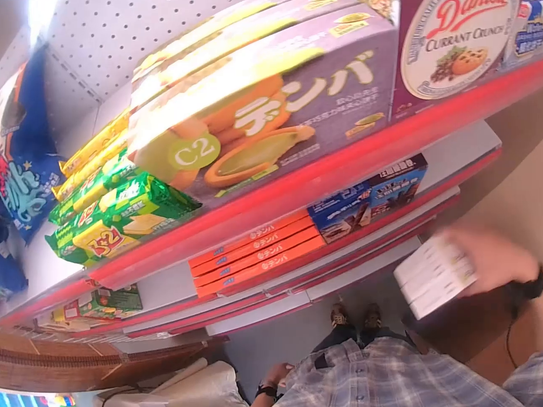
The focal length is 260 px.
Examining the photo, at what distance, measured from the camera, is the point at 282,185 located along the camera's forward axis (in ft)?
0.624

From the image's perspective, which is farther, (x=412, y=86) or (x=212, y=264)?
(x=212, y=264)

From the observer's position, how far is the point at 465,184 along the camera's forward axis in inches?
23.77

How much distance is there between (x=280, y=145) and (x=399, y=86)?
3.28 inches

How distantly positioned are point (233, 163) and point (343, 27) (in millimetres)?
95

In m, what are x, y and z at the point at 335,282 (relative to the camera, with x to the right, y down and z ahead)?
(0.320, 0.416, 1.274)

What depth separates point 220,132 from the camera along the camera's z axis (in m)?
0.123

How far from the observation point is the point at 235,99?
104 millimetres

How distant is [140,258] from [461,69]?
0.308 metres

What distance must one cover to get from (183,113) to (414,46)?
0.408 ft

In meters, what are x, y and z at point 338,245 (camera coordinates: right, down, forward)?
(0.125, 0.080, 0.474)

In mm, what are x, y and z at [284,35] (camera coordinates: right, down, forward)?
(4, -79, 105)

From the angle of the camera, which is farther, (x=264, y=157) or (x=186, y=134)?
(x=264, y=157)

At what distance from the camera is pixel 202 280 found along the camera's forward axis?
1.297 feet

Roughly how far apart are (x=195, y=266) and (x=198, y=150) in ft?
1.077

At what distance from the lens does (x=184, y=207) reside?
180mm

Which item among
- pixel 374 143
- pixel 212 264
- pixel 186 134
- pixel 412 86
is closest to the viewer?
pixel 186 134

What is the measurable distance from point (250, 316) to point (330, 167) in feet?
4.492

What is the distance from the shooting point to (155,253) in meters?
0.215

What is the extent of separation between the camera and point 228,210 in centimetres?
19.6

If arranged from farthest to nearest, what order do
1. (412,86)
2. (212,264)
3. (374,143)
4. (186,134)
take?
(212,264) > (374,143) > (412,86) > (186,134)

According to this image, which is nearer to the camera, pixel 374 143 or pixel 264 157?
pixel 264 157

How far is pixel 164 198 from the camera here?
161mm
